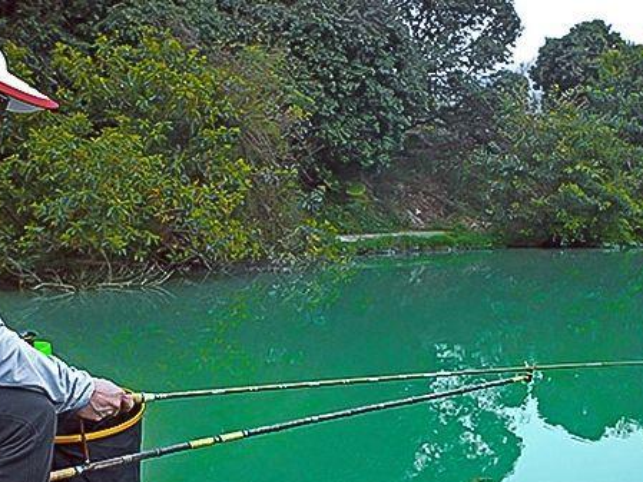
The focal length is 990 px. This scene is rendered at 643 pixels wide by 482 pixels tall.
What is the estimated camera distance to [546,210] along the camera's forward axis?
12.9 meters

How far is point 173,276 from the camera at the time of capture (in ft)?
28.1

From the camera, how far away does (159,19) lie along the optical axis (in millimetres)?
9233

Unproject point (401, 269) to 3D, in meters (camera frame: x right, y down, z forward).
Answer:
(0.86, 0.31, 10.58)

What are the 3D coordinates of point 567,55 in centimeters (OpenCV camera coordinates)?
(438, -331, 1755)

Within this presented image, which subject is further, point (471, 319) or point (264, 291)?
point (264, 291)

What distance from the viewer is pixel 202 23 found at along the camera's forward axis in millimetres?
9832

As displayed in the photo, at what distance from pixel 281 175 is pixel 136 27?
1.84m

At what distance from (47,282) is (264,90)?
2.74m

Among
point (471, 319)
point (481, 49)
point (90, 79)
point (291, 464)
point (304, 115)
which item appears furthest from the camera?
point (481, 49)

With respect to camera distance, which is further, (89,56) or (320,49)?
(320,49)

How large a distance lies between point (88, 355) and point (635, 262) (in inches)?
308

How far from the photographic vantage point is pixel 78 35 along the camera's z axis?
9.31 metres

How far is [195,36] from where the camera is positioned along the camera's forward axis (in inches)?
372

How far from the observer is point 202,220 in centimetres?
774

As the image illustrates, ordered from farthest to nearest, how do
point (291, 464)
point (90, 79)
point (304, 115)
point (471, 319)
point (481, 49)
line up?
1. point (481, 49)
2. point (304, 115)
3. point (90, 79)
4. point (471, 319)
5. point (291, 464)

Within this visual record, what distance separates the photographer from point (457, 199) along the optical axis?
16.0m

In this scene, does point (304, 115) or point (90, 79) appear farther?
point (304, 115)

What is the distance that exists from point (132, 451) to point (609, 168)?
12.1 meters

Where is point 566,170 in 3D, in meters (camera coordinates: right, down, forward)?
(3.14, -0.90, 12.66)

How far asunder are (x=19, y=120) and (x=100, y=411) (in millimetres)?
6606

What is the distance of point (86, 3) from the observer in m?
9.31

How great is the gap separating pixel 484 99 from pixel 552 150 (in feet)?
9.42
